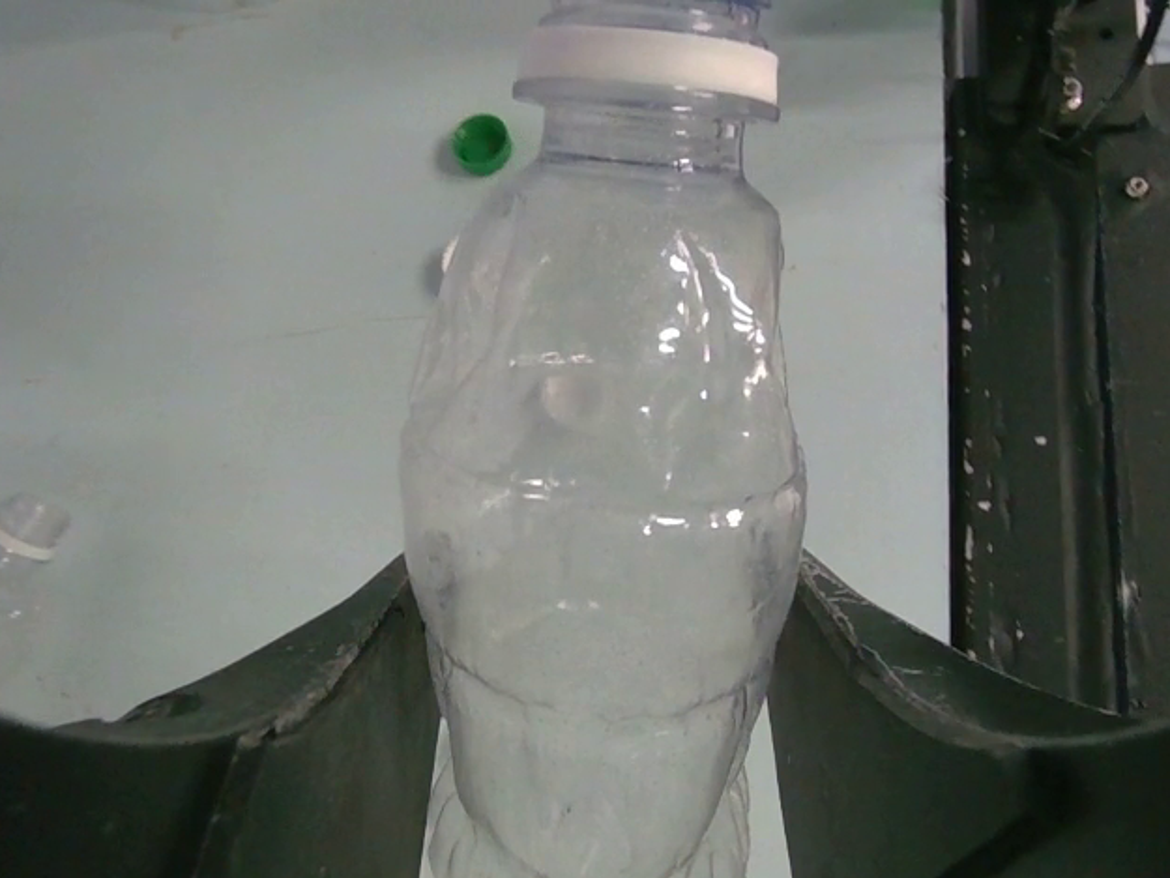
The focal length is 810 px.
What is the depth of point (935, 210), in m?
0.383
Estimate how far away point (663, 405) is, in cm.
8.6
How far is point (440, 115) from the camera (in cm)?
43.2
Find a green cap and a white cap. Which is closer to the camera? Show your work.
Green cap: pixel (478, 141), depth ≈ 41.9 cm
White cap: pixel (650, 57), depth ≈ 8.4 cm
Compare the depths: 8.4 < 41.9
Closer: white cap
